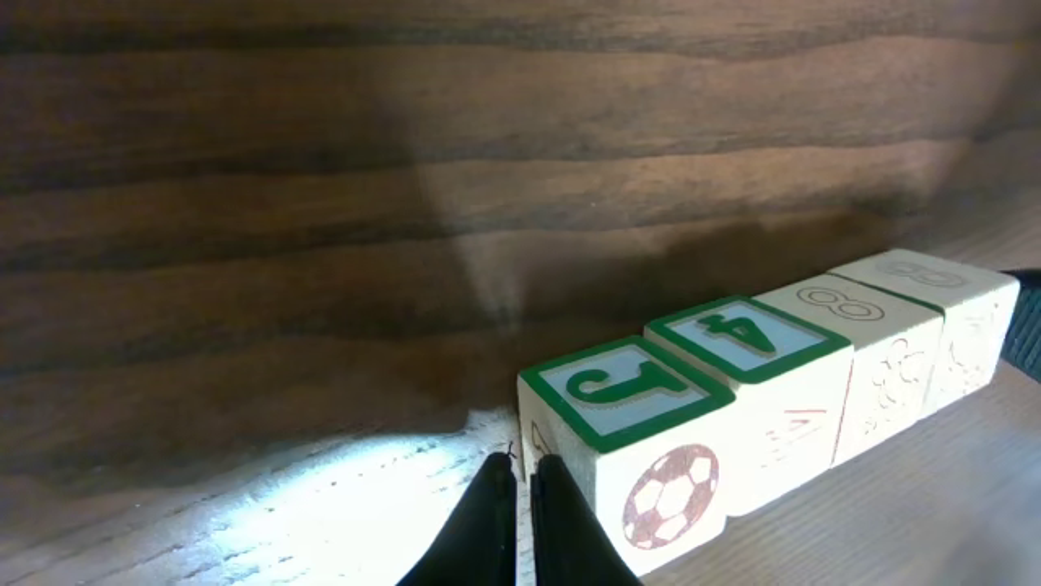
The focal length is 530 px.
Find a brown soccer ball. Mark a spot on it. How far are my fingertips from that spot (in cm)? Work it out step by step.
Where the fingertips would meet: at (518, 481), depth ~ 9.5 cm
Brown soccer ball: at (674, 489), depth ~ 8.8 cm
Ahead = object depth - fingertip depth = 8.8 - 9.5 = -0.7 cm
Right of the fingertips ~ 2.6 cm
Down from the fingertips ~ -0.1 cm
Distance = sqrt(ahead**2 + right**2 + down**2) = sqrt((-0.7)**2 + 2.6**2 + (-0.1)**2) = 2.7 cm
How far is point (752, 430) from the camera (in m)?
0.09
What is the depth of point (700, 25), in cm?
9.8
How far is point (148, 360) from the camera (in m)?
0.07
